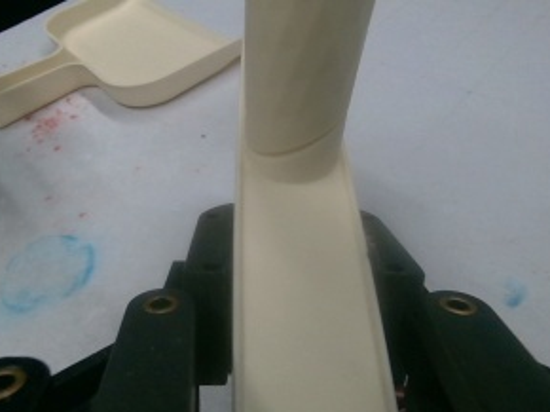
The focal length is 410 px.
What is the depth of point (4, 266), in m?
0.210
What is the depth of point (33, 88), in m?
0.285
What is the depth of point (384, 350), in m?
0.072
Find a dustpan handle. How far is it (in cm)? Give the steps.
Location: (21, 90)
Edge pixels: (15, 70), (35, 110)
Size in the image = √((35 − 15)² + (110 − 70)²) = 45 px
Physical size ≈ 3.1 cm
Distance from the camera = focal length × physical size ÷ size in the image = 410 × 3.1 ÷ 45 = 28.2 cm
